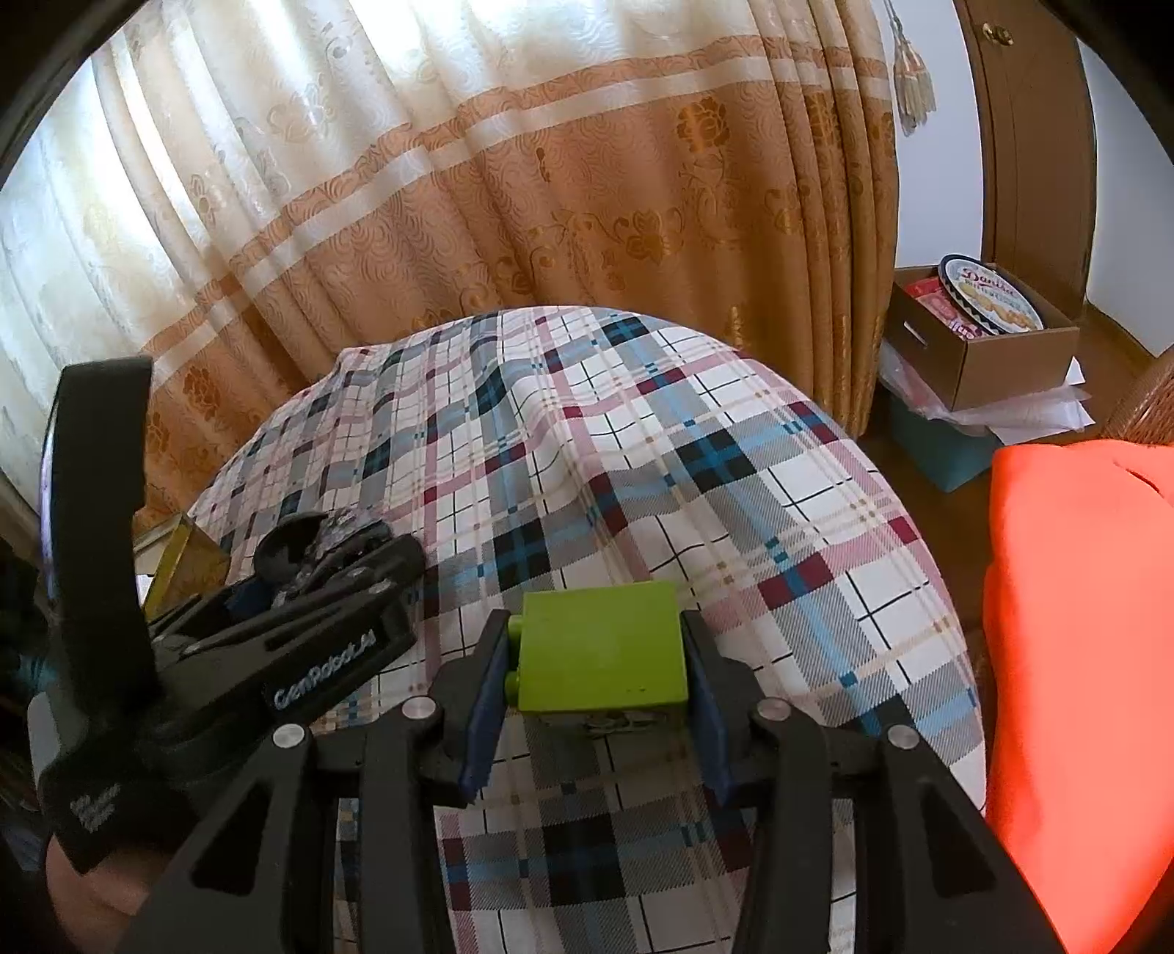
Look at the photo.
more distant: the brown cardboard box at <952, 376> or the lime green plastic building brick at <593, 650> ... the brown cardboard box
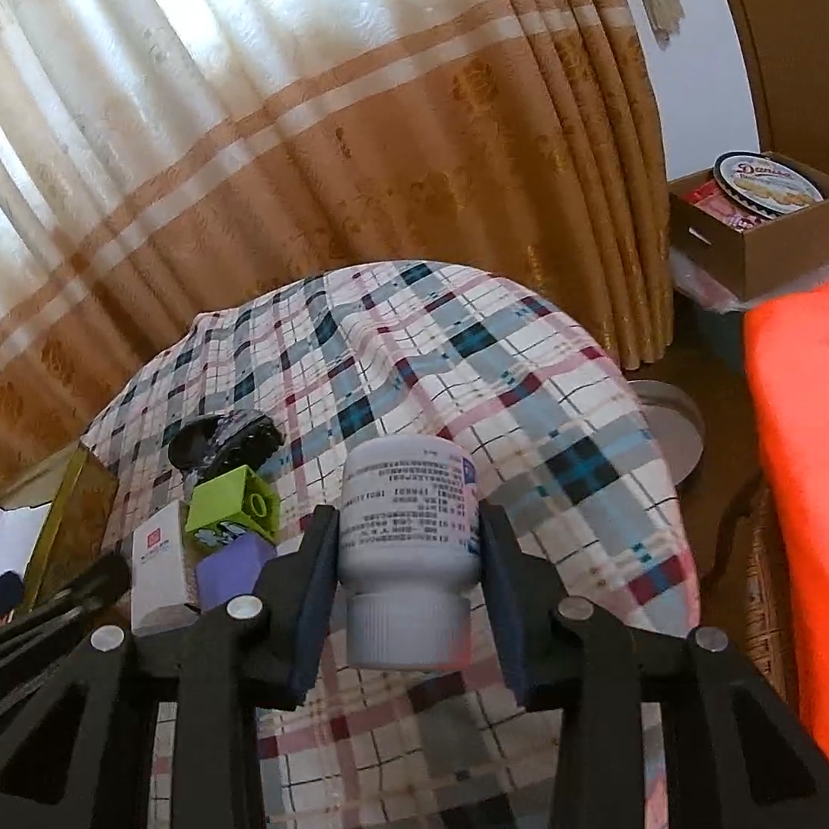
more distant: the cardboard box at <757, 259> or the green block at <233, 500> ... the cardboard box
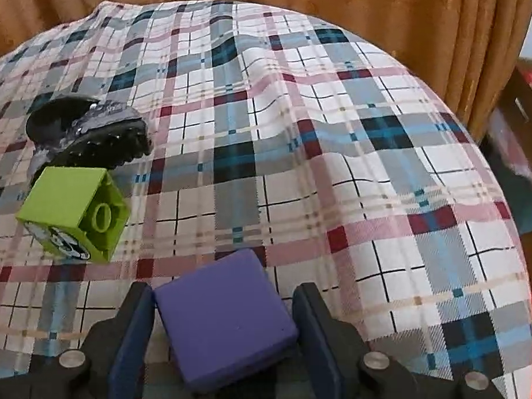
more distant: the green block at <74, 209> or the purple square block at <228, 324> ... the green block
